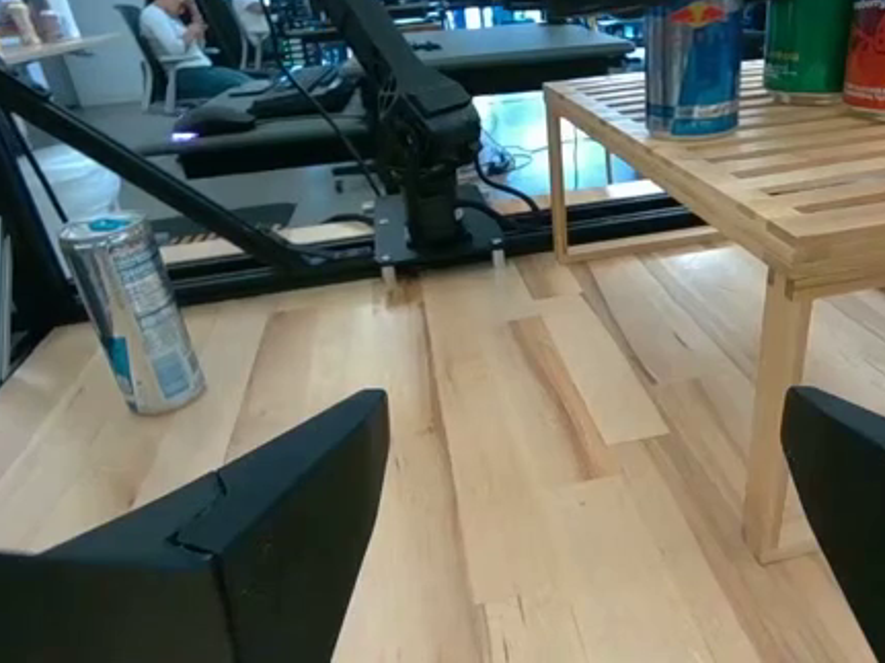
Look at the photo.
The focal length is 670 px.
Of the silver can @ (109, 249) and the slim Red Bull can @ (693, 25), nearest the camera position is the slim Red Bull can.
